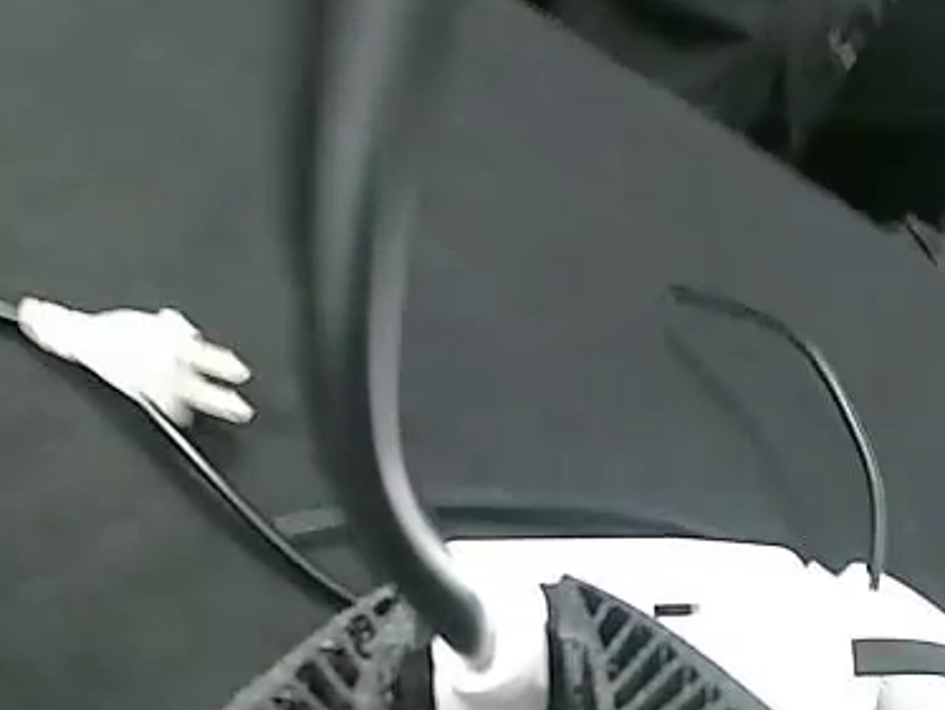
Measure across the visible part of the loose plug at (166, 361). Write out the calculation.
True span ≈ 5.0 cm
Endpoints: (72, 309), (255, 412)
Span in the image = √((255 − 72)² + (412 − 309)²) = 210 px
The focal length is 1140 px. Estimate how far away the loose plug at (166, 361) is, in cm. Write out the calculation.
Distance = focal length × true span / span in the image = 1140 × 5.0 / 210 = 27.1 cm
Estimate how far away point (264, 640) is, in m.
0.246
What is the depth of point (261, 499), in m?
0.266
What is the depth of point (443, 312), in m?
0.317
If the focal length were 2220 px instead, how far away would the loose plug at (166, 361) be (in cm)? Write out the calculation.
Distance = focal length × true span / span in the image = 2220 × 5.0 / 210 = 52.9 cm
